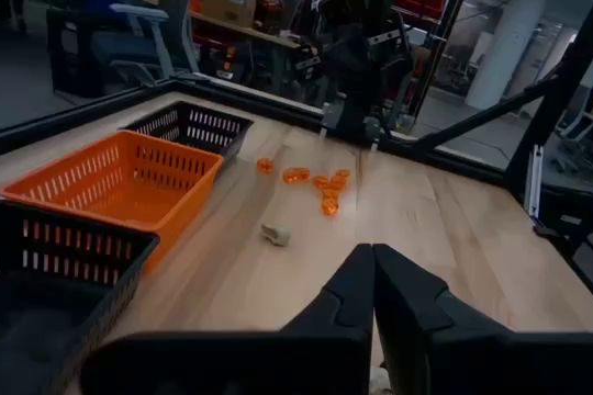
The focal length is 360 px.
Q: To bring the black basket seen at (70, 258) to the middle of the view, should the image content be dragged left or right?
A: Right
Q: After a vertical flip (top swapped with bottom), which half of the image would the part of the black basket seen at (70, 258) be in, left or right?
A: Left
